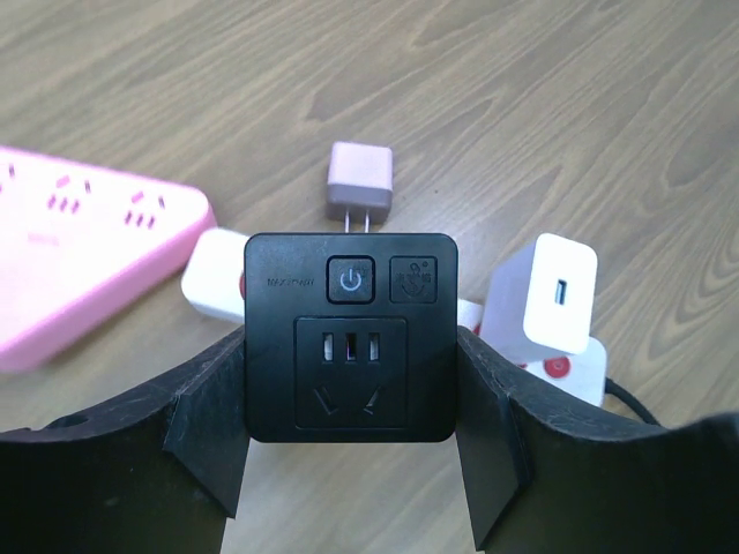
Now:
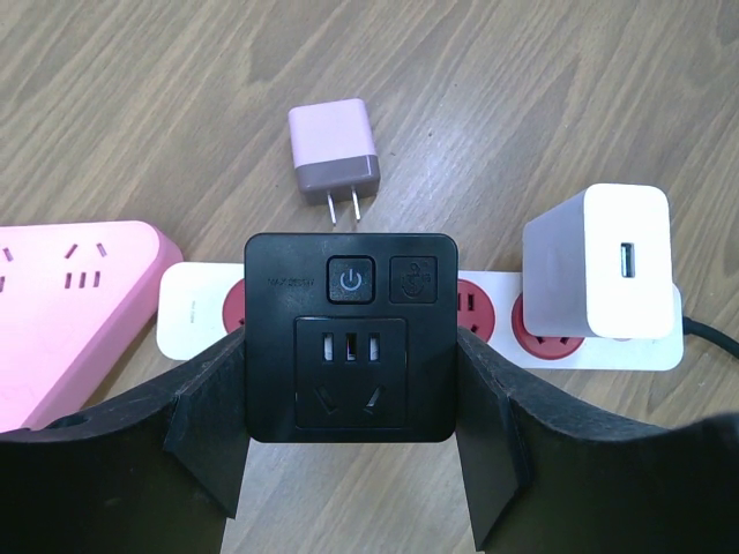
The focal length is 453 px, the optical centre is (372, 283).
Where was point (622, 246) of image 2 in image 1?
[559, 282]
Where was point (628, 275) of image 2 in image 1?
[560, 302]
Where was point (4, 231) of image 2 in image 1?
[90, 169]
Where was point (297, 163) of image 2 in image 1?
[330, 180]
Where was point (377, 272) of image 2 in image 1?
moved
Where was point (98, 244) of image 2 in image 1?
[160, 197]
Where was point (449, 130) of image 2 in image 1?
[451, 193]
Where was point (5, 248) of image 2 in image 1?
[86, 181]
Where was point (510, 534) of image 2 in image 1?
on the gripper
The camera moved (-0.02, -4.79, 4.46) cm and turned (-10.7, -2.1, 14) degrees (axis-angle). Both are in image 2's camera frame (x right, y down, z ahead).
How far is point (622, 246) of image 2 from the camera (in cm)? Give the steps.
In image 1: (559, 282)
Lens distortion: small
Corrected for the turn = (559, 282) rotated by (10.7, 2.1, -14) degrees = (568, 147)
Shift in y = 147 − 246 = -99 px
Pixels from centre = 147 − 283 = -136 px
Depth = (focal length × move down − pixels from centre × move ahead) / shift = (453 × (-4.79) − (-136) × 4.46) / (-99) = (-2169.87 − (-606.56)) / (-99) = -1563.31 / (-99) = 15.8 cm
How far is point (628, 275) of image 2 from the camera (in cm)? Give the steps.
In image 1: (560, 302)
Lens distortion: small
Corrected for the turn = (560, 302) rotated by (10.7, 2.1, -14) degrees = (572, 167)
Shift in y = 167 − 275 = -108 px
Pixels from centre = 167 − 283 = -116 px
Depth = (focal length × move down − pixels from centre × move ahead) / shift = (453 × (-4.79) − (-116) × 4.46) / (-108) = (-2169.87 − (-517.36)) / (-108) = -1652.51 / (-108) = 15.3 cm
